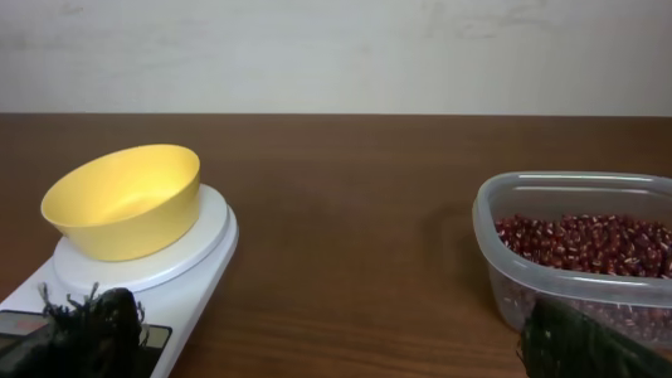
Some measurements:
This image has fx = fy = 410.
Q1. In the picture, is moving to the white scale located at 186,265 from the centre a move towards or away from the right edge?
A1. away from

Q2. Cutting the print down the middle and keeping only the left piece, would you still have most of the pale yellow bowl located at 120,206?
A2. yes

